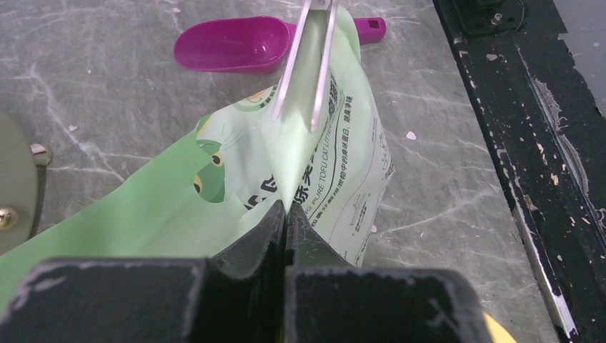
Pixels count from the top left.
> What's the camera depth reading for the spot at pixel <525, 327>?
26.9cm.
> Relative to the spot at pixel <443, 110>, how far back does the spot at pixel <160, 16> sit?
6.6cm.
> Of the two, the spot at pixel <400, 130> and the spot at pixel <324, 117>, which one is farther back?
The spot at pixel <400, 130>.
> Can you tell how far the spot at pixel <547, 89> is from the camera?
32.2cm.
> Please report the distance between the lens and the spot at pixel <467, 255>.
28.9cm.
> What distance is there between the spot at pixel <443, 110> and the spot at pixel <160, 16>?
37.0cm.
